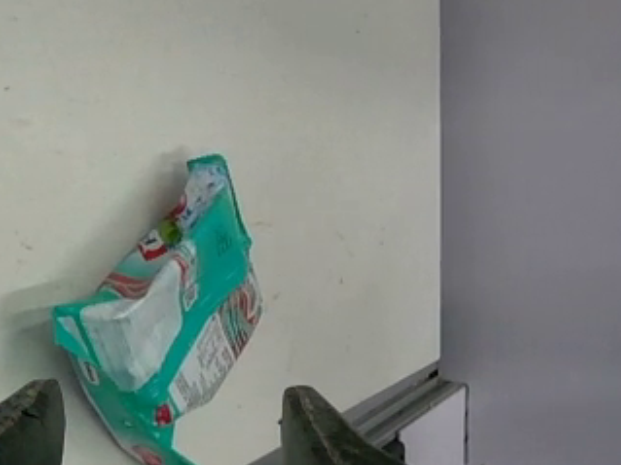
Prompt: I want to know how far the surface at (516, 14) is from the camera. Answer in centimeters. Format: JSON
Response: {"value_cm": 81.5}

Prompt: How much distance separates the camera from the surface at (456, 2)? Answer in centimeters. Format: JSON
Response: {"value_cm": 83.6}

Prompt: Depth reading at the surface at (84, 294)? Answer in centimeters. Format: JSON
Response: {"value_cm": 35.9}

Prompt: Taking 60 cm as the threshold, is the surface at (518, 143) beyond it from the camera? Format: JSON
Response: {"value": true}

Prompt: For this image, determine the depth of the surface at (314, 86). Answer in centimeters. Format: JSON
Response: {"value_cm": 56.7}

